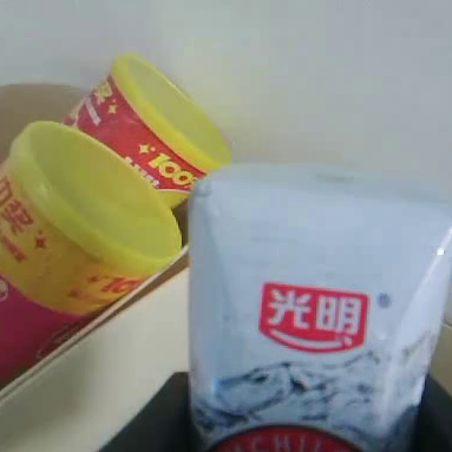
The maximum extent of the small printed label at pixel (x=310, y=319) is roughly 1.6 cm.
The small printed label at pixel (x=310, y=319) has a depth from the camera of 8.9 cm.
